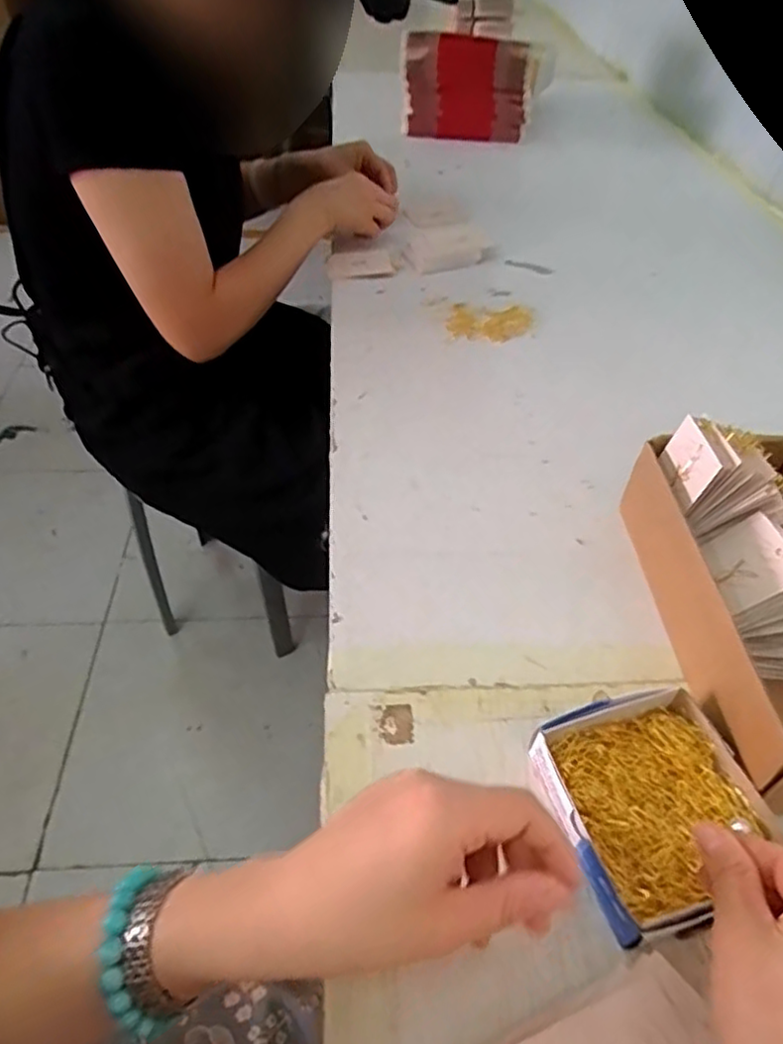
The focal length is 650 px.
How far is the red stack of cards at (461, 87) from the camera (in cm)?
115.6
